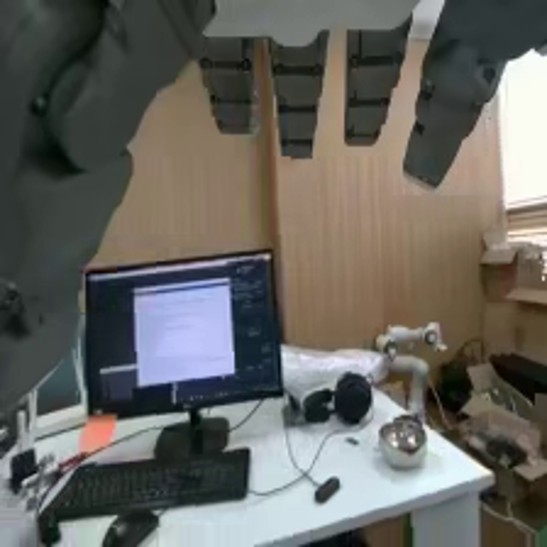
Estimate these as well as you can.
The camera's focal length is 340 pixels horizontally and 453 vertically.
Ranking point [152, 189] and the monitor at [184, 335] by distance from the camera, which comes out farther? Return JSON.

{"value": "point [152, 189]"}

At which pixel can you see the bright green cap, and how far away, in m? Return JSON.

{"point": null, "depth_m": null}

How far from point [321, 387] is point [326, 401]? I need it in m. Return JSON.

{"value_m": 0.04}

